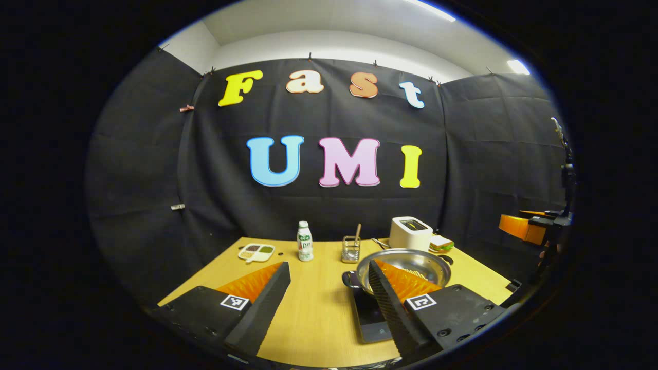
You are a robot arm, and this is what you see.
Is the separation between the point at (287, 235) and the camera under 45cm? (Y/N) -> N
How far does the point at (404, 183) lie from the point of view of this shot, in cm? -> about 92.6cm
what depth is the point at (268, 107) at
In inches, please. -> about 32.9in
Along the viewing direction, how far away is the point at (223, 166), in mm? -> about 833mm
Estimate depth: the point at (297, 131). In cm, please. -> about 88.2cm
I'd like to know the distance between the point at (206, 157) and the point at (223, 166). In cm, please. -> about 14.7cm
